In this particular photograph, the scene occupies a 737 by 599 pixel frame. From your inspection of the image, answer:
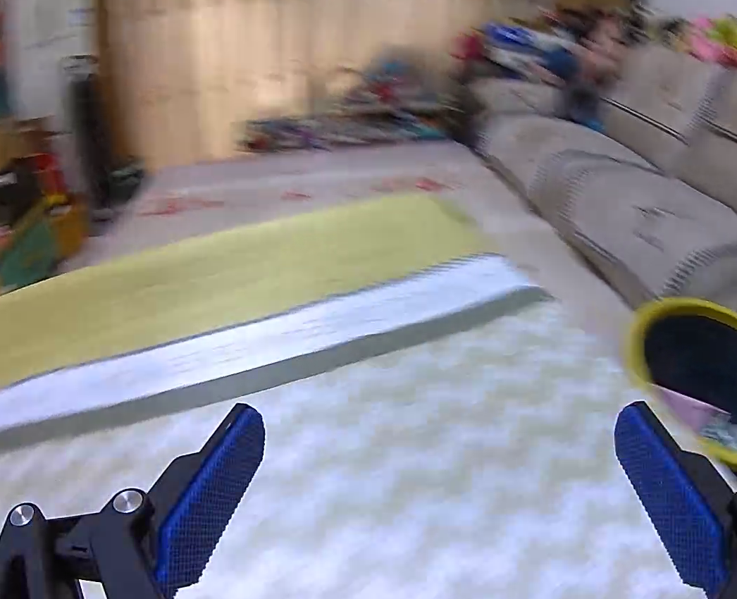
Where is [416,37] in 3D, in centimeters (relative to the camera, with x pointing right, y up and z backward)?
(24.7, 164.6, -236.3)

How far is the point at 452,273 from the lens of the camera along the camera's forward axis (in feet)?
1.181

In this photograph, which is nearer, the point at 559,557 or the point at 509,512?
the point at 559,557

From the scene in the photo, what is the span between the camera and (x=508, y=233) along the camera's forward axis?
58.08 inches

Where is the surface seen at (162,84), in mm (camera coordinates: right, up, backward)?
(-1332, 1299, -2244)

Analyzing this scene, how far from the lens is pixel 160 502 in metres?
0.073

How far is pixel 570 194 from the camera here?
4.294 ft

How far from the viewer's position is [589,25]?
184.5 cm

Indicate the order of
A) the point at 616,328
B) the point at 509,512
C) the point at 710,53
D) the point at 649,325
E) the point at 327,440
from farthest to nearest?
the point at 710,53 > the point at 616,328 > the point at 649,325 > the point at 327,440 > the point at 509,512

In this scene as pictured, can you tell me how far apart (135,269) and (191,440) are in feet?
0.614

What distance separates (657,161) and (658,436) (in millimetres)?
1894

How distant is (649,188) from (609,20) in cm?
137.6

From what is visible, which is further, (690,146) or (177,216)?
(177,216)

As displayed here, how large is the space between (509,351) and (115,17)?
293.2 cm

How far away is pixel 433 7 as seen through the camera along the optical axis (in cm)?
223.4

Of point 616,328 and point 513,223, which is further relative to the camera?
point 513,223

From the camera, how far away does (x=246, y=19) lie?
7.103ft

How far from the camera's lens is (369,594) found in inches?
6.65

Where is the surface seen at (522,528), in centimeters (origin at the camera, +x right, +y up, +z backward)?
(7.5, -11.8, -19.0)

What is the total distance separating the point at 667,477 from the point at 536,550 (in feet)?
0.465

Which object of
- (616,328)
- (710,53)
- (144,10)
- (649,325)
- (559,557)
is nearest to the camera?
(559,557)

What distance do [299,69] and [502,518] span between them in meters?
2.768

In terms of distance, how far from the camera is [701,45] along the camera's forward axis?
1.232 metres
